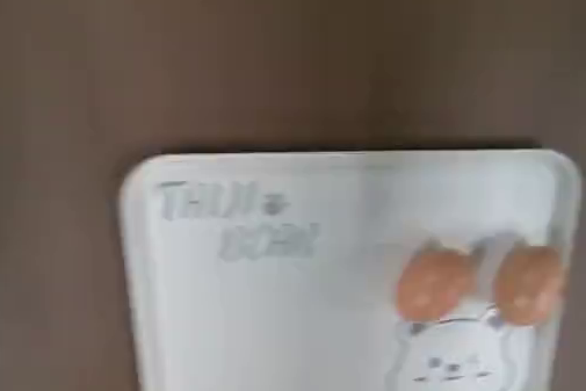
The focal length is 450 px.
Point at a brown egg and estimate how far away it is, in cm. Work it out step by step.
Pixel: (529, 281)
Endpoints: (527, 325), (530, 246)
Size in pixels = sqrt((530 - 527)^2 + (325 - 246)^2) = 79 px
Physical size ≈ 5.6 cm
Depth = focal length * physical size / size in pixels = 450 * 5.6 / 79 = 31.9 cm
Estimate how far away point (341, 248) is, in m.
0.314
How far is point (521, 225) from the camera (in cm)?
32.4
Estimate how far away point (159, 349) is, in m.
0.318
